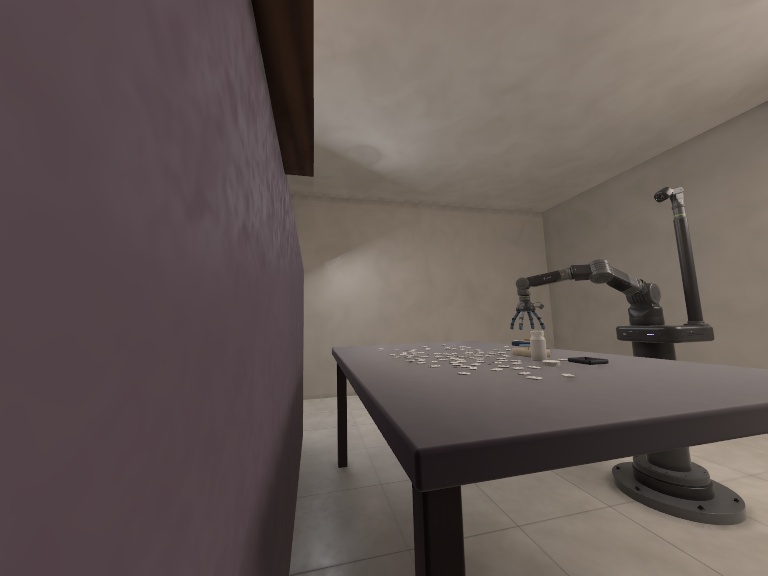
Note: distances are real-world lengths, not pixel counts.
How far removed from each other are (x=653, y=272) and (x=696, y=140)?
133.0cm

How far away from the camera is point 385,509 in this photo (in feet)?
4.658

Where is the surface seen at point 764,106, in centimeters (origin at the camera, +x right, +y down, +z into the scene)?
(317.1, -151.2, 244.5)

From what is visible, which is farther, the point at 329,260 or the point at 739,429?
the point at 329,260

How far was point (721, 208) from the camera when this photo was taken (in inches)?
106.36

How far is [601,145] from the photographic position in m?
2.932

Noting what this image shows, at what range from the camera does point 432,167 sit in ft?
10.702

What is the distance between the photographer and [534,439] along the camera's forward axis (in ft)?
1.287

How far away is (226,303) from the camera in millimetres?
279

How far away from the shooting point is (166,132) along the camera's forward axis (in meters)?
0.165

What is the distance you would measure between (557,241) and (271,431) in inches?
196.58

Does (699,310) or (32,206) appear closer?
(32,206)

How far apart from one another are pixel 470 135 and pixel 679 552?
2.918m

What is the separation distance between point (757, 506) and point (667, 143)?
3.111m

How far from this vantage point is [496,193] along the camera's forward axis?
13.042 ft

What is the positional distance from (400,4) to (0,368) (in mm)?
2171

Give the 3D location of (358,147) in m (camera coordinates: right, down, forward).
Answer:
(-0.248, -1.367, 2.855)

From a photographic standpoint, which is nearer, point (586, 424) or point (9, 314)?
point (9, 314)

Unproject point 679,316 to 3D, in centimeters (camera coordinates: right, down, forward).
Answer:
(303.3, 29.2, 301.1)

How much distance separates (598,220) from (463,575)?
4587mm

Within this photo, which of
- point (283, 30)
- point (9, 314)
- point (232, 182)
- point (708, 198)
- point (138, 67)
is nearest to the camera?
point (9, 314)

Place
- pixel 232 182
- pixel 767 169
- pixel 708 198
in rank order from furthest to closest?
pixel 708 198
pixel 767 169
pixel 232 182

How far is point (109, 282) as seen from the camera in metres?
0.119
